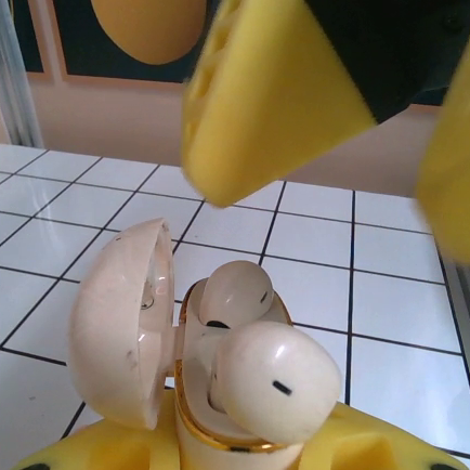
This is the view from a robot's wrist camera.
the tiny pale earbud seen at (x=277, y=381) width: 18 millimeters.
lens-to-lid distance: 61 millimeters.
max dimension of the lid: 31 millimeters.
viewer distance to the tiny pale earbud seen at (x=277, y=381): 56 millimeters.
